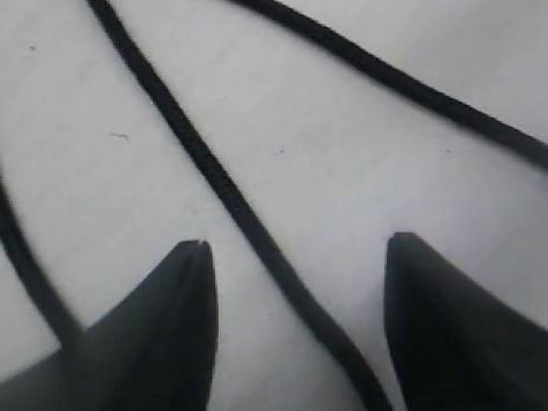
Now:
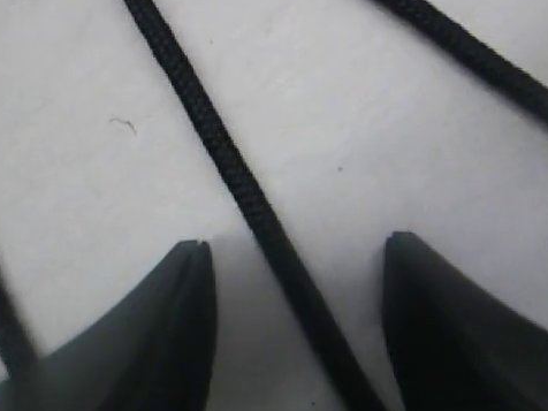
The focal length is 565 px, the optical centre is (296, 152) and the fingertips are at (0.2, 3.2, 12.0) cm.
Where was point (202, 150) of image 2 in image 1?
[185, 154]
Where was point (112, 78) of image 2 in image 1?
[110, 106]
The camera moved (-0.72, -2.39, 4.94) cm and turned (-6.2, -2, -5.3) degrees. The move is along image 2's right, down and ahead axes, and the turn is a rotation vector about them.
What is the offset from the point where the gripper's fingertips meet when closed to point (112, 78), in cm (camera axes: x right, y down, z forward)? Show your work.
Same point in image 1: (110, 106)
Lens distortion: small
Without the rotation = (110, 106) rotated by (6.2, 2, 5.3) degrees = (137, 28)
Disparity in y = 28 - 78 = -50 px
Pixels from centre = 28 - 152 = -124 px
Depth = (focal length * move down - pixels from centre * move ahead) / disparity = (565 * (-2.39) - (-124) * 4.94) / (-50) = (-1350.35 - (-612.56)) / (-50) = -737.79 / (-50) = 14.8 cm
Right of the camera = (x - centre x) * depth / focal length = (112 - 296) * 14.8 / 565 = -4.8 cm
Down from the camera = (y - centre y) * depth / focal length = (78 - 152) * 14.8 / 565 = -1.9 cm
From the fingertips = (right, down, depth) - fingertips = (-4.8, -1.9, 14.8) - (0.2, 3.2, 12.0) = (-5.0, -5.1, 2.8) cm
Between the fingers? no
